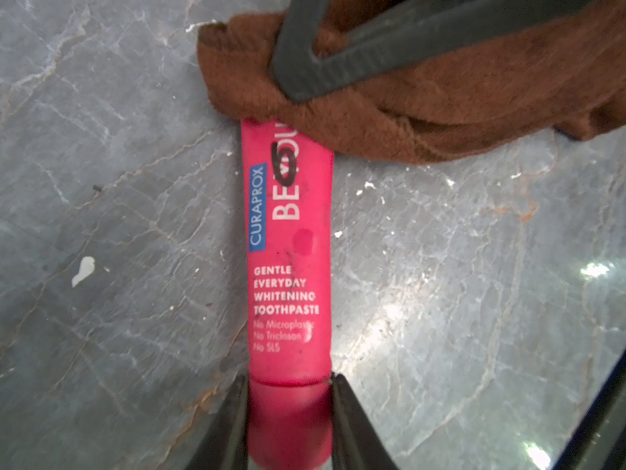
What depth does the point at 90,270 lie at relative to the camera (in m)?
0.095

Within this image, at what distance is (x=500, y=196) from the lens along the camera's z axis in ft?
0.471

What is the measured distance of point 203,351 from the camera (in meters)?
0.099

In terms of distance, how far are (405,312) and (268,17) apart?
0.119 meters

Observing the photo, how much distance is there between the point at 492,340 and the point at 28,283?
19.5 centimetres

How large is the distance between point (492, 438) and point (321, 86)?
15.1 centimetres

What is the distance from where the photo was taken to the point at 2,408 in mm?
81

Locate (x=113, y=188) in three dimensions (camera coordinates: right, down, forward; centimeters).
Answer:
(-8.3, -1.8, 10.2)

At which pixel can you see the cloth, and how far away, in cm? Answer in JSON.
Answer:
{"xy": [443, 105], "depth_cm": 10.1}

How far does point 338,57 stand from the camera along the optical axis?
0.082 metres

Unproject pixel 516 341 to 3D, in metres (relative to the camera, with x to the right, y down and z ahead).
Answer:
(0.093, 0.046, 0.131)

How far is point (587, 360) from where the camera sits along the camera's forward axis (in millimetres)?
138

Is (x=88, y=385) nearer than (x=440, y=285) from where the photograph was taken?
Yes

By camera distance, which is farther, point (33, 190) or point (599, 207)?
point (599, 207)

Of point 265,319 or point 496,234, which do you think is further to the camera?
point 496,234

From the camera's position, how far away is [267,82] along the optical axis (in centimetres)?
9.1

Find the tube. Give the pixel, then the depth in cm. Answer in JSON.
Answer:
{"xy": [287, 252], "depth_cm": 8.7}

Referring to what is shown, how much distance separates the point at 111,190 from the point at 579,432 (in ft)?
0.748

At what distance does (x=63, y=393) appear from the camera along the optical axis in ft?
0.282
